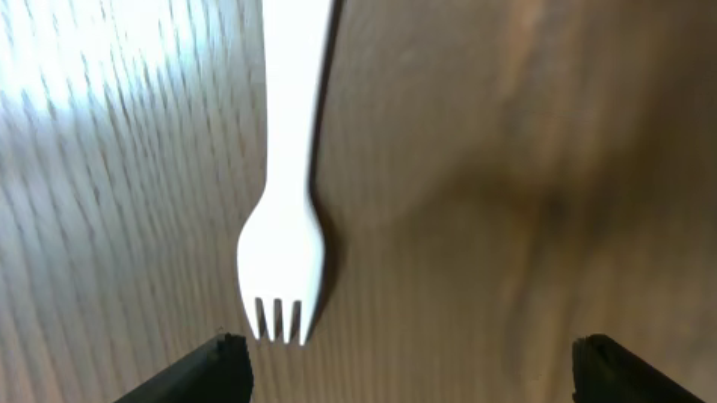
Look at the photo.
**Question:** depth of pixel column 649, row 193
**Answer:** 15.0 cm

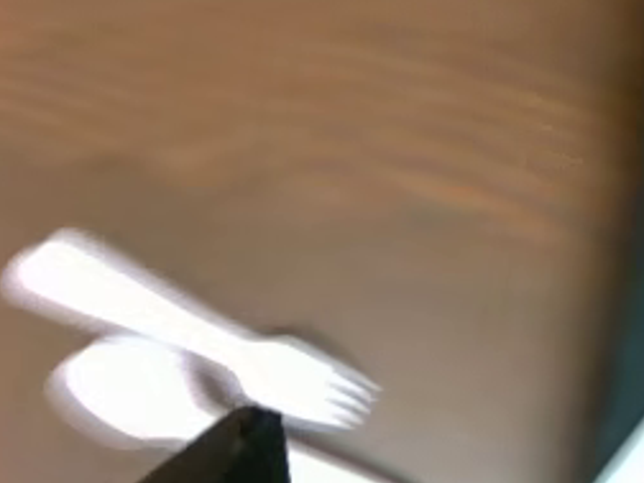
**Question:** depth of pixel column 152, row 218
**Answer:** 38.8 cm

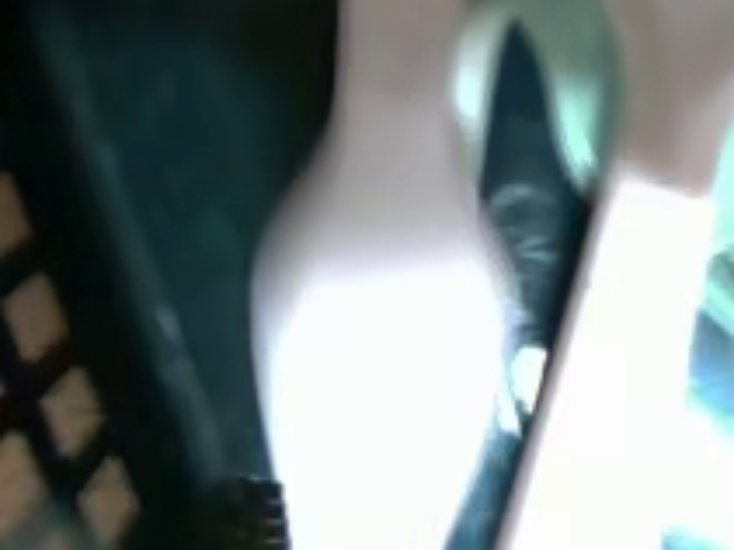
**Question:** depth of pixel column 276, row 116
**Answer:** 13.4 cm

